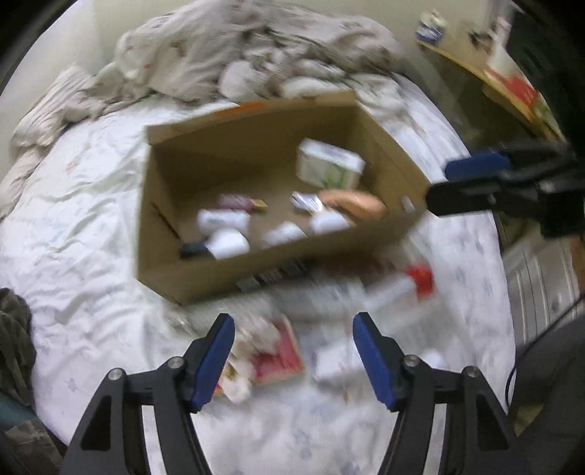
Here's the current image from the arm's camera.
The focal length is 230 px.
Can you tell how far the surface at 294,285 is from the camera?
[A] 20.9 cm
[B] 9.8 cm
[A]

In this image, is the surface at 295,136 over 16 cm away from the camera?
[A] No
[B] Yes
[B]

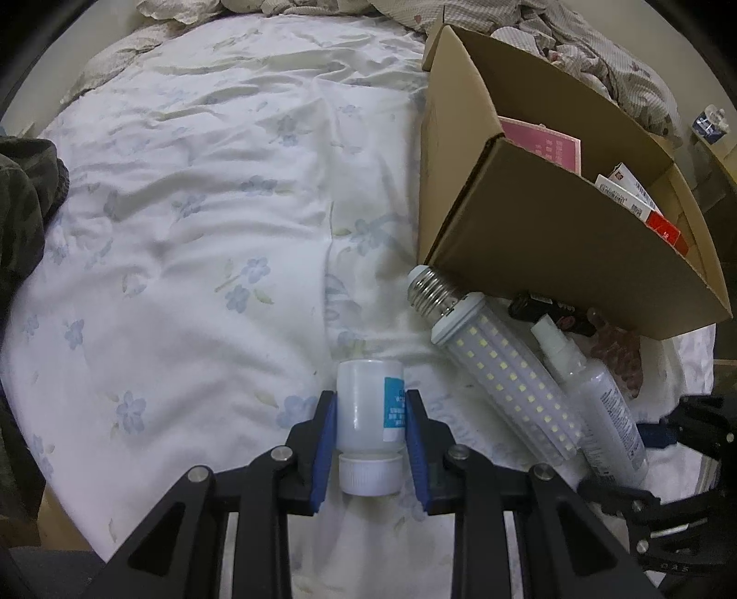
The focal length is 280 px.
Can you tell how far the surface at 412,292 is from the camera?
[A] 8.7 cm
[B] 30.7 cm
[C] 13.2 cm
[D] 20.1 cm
[C]

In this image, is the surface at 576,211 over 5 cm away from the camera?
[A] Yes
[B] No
[A]

